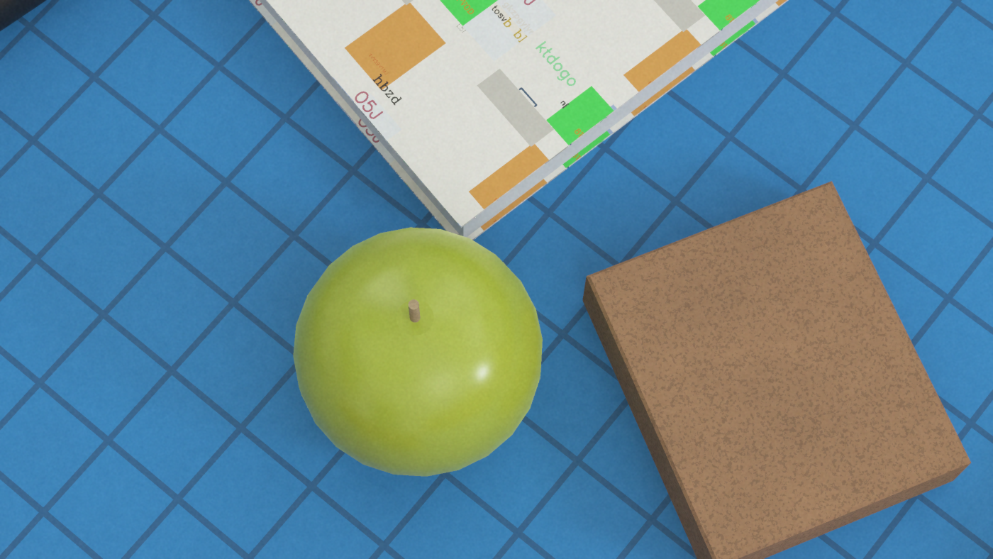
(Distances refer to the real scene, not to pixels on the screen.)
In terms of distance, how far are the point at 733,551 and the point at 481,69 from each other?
0.147 meters

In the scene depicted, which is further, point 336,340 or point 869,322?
point 869,322

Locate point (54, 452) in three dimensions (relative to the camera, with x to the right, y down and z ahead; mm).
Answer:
(-116, 46, 527)

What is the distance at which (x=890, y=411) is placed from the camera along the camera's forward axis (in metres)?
0.509

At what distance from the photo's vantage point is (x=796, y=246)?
20.60 inches

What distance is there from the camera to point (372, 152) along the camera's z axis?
1.819 ft

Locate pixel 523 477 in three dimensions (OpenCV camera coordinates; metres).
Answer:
(0.007, 0.052, 0.526)

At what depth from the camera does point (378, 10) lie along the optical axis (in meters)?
0.549

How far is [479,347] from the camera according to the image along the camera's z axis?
48.1 centimetres

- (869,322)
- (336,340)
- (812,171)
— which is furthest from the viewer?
(812,171)

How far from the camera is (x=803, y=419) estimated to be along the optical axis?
50.8 cm

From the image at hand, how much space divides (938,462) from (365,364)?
0.483 feet

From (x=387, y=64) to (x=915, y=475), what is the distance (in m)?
0.177

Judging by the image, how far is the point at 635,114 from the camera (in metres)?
0.558

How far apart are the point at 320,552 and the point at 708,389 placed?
10.8 cm

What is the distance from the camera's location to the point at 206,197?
1.804ft

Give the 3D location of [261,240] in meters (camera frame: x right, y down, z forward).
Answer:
(-0.064, -0.011, 0.546)

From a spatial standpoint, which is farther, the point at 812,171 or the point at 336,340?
the point at 812,171

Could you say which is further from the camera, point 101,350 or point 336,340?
point 101,350

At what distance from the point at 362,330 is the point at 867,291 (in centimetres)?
13.5

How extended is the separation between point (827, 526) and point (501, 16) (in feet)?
0.534

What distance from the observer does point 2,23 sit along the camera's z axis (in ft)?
1.811

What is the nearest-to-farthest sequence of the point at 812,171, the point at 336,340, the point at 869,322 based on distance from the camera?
the point at 336,340
the point at 869,322
the point at 812,171
